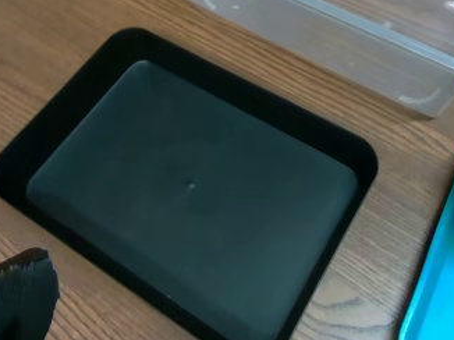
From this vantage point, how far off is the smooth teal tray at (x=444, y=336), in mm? 325 mm
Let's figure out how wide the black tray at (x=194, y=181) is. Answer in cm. 27 cm
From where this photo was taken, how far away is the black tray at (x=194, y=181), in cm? 39 cm
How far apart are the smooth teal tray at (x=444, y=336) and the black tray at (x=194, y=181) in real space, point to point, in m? 0.23 m
